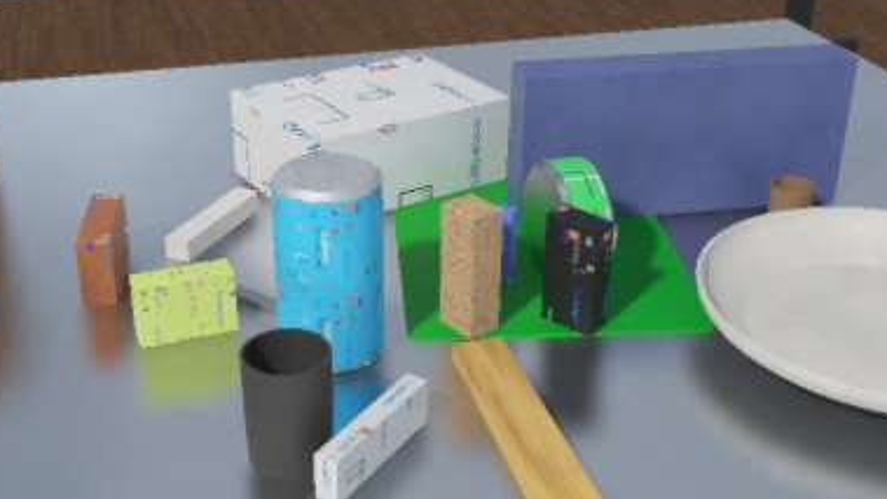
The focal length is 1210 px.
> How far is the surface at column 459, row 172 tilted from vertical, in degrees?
0°
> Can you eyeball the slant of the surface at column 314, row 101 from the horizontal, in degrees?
0°
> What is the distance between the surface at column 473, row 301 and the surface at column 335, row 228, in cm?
11.5 centimeters
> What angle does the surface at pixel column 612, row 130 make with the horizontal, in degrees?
90°
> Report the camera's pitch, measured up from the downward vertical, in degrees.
63°
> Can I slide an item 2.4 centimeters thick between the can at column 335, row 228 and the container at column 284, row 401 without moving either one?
yes
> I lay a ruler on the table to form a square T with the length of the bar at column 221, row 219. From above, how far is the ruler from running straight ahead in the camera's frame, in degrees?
67°
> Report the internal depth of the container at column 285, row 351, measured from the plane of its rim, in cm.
6.2 centimeters
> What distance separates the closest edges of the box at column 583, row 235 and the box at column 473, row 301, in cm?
3.2 centimeters
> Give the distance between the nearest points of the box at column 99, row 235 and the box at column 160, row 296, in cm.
4.4 centimeters
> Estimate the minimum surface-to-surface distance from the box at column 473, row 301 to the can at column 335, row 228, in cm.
4.2 centimeters
